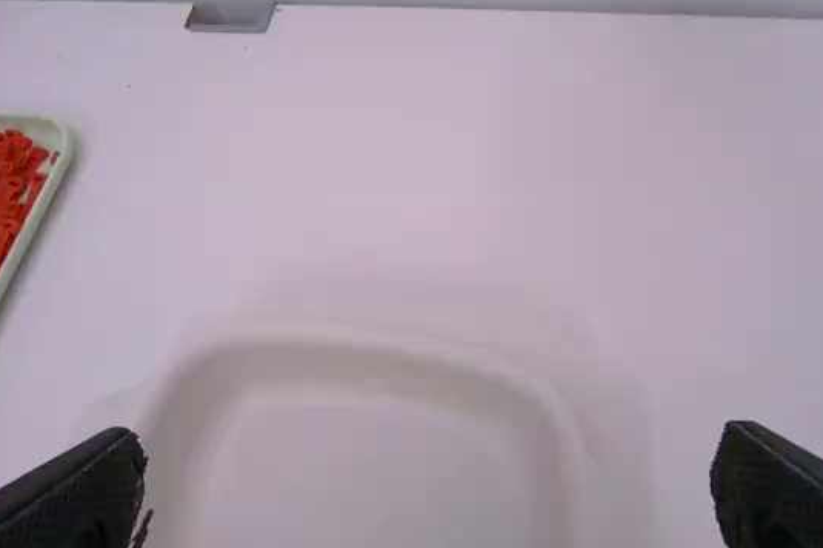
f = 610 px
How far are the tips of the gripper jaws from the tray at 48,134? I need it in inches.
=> Approximately 15.6 inches
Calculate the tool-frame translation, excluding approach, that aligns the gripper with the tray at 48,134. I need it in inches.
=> Left: 9.8 inches and down: 1.4 inches
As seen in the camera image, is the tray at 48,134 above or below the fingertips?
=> Above
